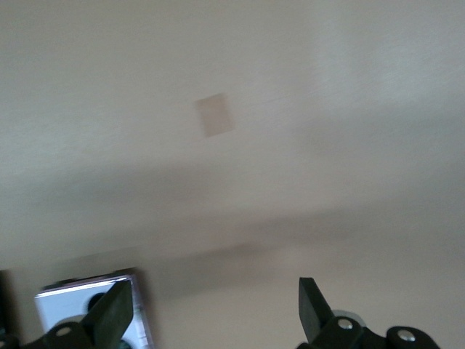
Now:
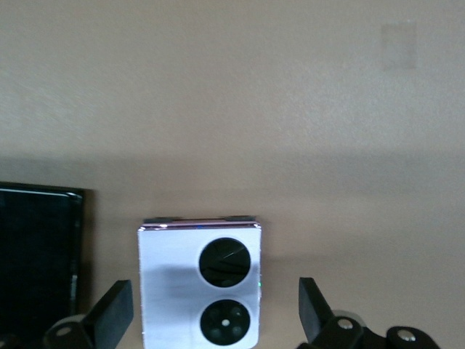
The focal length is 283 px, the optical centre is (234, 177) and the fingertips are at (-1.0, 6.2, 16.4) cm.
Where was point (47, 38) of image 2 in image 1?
out of view
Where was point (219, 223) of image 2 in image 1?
[97, 281]
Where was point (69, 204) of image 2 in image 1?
out of view
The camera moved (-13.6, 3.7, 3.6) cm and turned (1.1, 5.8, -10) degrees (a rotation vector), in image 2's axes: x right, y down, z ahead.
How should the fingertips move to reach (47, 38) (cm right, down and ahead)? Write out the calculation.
Match in image 1: out of view, so can't triangulate
Estimated depth ≈ 15.9 cm
Right of the camera ≈ -10.7 cm
Down from the camera ≈ -7.9 cm
Offset = (right, down, depth) - fingertips = (-10.7, -7.9, 15.9) - (-1.0, 6.2, 16.4) = (-9.7, -14.1, -0.5) cm
If I closed now, would that point be between the fingertips? no
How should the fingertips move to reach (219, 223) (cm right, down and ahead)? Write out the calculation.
Match in image 1: (97, 281)
Lens distortion: small
Without the rotation = (97, 281) rotated by (-1.1, -5.8, 10) degrees = (41, 264)
Disparity in x = 41 - 219 = -178 px
Pixels from centre = 41 - 234 = -193 px
Depth = (focal length * move right - pixels from centre * move ahead) / disparity = (283 * (-13.6) - (-193) * 3.6) / (-178) = (-3848.8 - (-694.8)) / (-178) = -3154 / (-178) = 17.7 cm
Right of the camera = (x - centre x) * depth / focal length = (219 - 234) * 17.7 / 283 = -0.9 cm
Down from the camera = (y - centre y) * depth / focal length = (223 - 177) * 17.7 / 283 = 2.9 cm
Offset = (right, down, depth) - fingertips = (-0.9, 2.9, 17.7) - (-1.0, 6.2, 16.4) = (0.1, -3.3, 1.3) cm
If I closed now, would that point be between the fingertips? no
